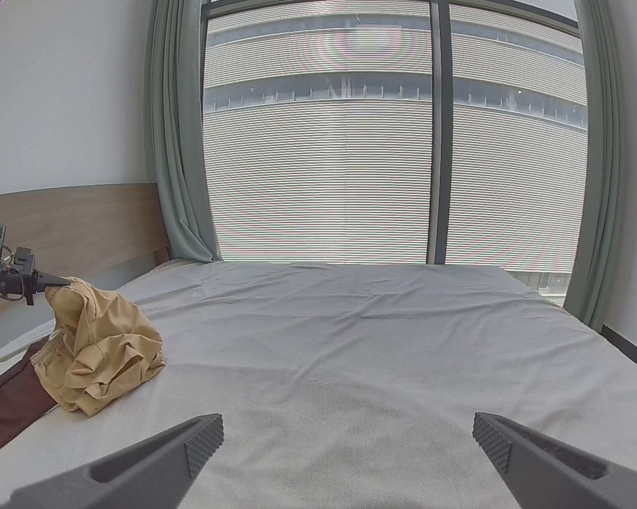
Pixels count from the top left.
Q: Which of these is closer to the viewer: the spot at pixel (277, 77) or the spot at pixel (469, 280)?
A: Looks like the spot at pixel (469, 280).
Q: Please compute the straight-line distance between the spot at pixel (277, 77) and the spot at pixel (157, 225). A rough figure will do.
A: I get 1.1 metres.
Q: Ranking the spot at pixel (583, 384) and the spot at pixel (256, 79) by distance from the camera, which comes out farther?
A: The spot at pixel (256, 79) sits farther back.
